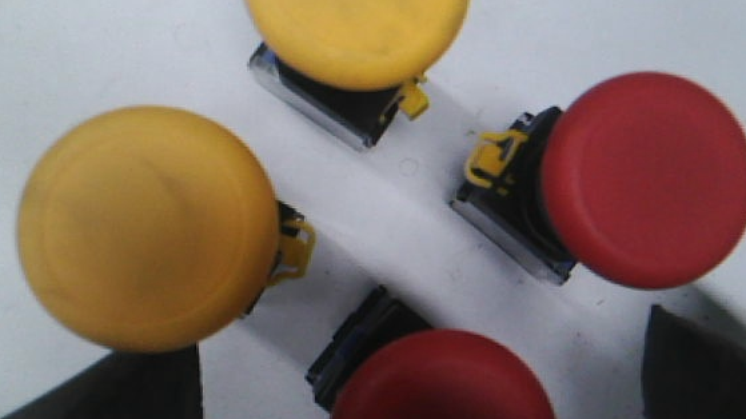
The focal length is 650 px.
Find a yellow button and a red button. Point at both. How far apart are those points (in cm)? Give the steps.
Yellow button: pixel (148, 223), depth ~ 9.9 cm
Red button: pixel (650, 170), depth ~ 11.3 cm
Difference in the image plane ~ 8.1 cm
Depth difference = 11.3 - 9.9 = 1.4 cm
Straight-line distance = sqrt(difference in the image plane**2 + depth difference**2) = sqrt(8.1**2 + 1.4**2) = 8.2 cm
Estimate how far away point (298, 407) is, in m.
0.174
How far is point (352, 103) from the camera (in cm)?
14.4
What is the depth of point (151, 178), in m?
0.100
